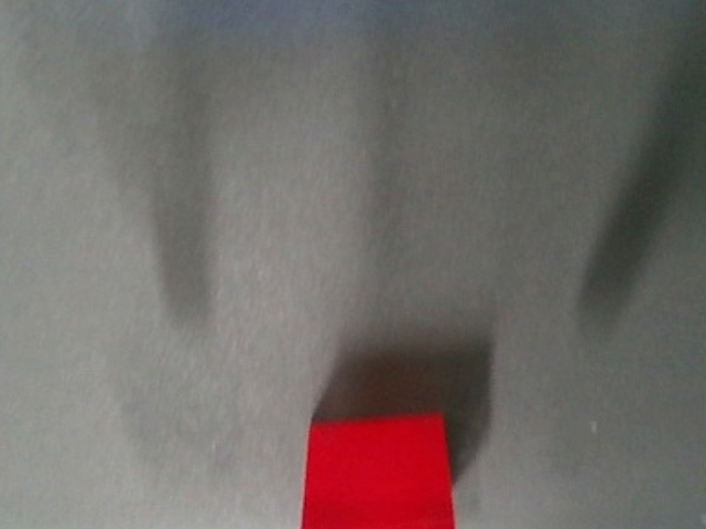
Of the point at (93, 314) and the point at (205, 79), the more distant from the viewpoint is the point at (93, 314).
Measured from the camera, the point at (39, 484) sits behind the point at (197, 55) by 0.065 m.
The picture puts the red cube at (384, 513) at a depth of 0.158 m.
